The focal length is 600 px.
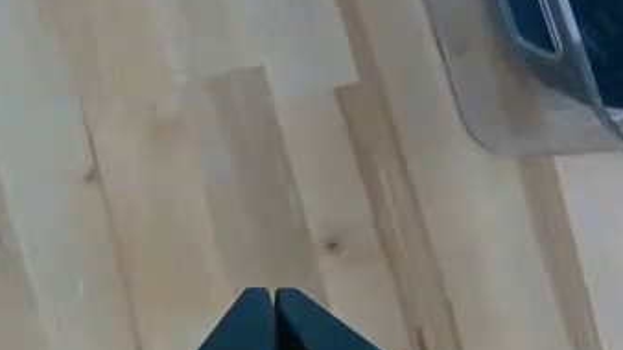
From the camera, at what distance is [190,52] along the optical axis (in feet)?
0.90

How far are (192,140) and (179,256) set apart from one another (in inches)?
2.10

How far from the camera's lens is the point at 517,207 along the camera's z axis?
30.2cm

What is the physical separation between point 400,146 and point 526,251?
80 mm

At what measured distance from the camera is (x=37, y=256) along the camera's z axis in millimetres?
251

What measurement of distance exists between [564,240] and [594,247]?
0.02m

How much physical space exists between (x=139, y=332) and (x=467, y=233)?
162 millimetres

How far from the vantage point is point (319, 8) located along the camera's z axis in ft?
0.94

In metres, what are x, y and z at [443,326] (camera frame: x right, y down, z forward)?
(0.062, 0.073, 0.290)

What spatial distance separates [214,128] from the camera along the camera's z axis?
0.27 meters

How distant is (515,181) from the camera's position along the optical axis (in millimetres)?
303

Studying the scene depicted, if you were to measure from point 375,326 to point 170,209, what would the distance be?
0.11 m

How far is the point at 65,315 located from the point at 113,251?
0.04 meters

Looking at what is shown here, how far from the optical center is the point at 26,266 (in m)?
0.25

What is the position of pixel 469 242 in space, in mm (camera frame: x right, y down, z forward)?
(74, 33, 296)

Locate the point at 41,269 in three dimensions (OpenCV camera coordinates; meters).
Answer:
(-0.121, 0.042, 0.251)

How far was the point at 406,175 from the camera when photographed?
11.47 inches

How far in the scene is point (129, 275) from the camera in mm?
260
